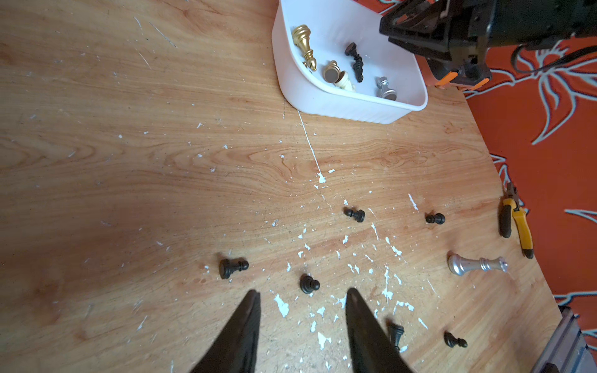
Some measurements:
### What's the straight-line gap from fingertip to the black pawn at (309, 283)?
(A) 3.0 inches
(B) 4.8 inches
(B) 4.8 inches

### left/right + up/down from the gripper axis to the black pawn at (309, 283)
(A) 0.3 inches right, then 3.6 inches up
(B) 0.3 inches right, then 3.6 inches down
(B) 0.3 inches right, then 3.6 inches down

